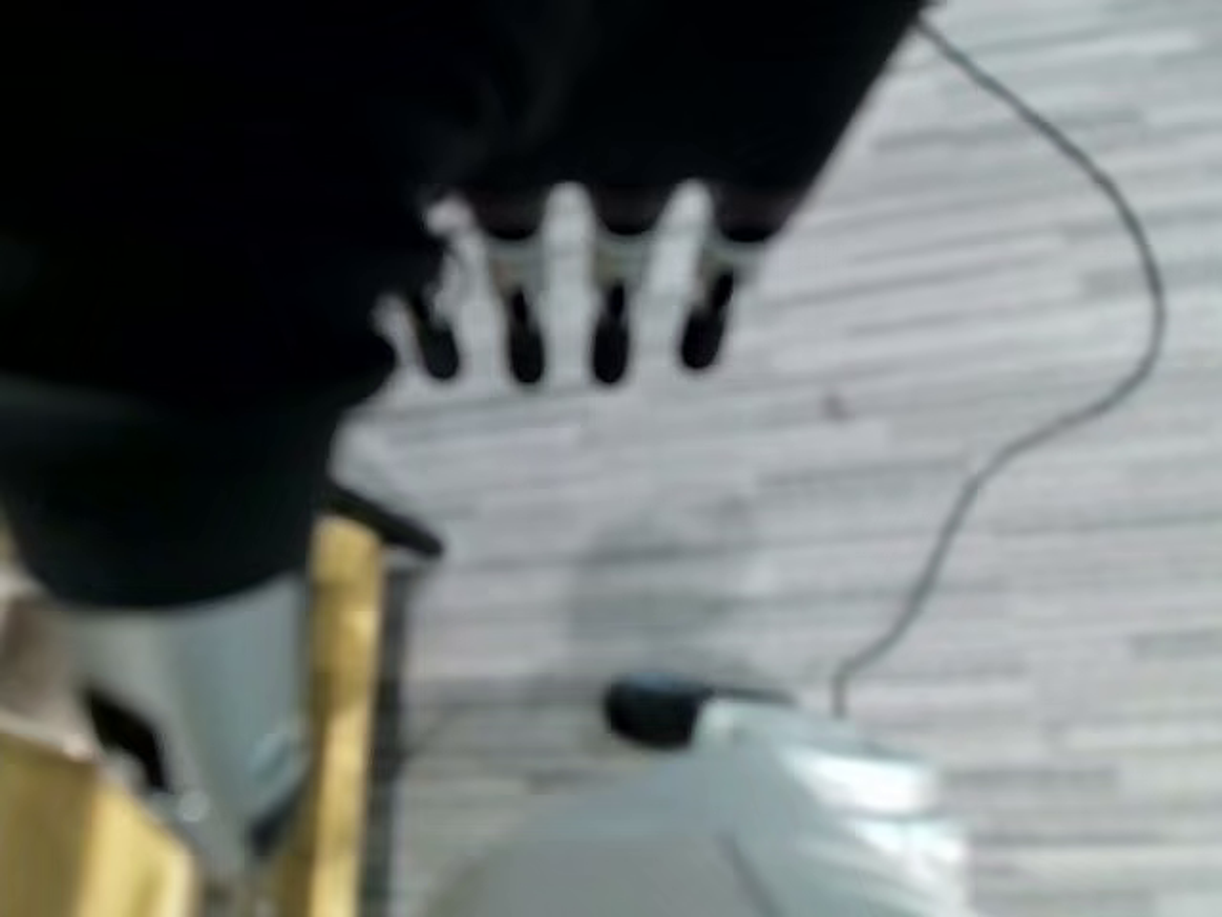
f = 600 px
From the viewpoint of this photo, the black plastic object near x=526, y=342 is 167 millimeters away.
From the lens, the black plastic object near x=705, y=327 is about 155 millimeters away.
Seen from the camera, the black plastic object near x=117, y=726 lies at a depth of 117 millimeters.
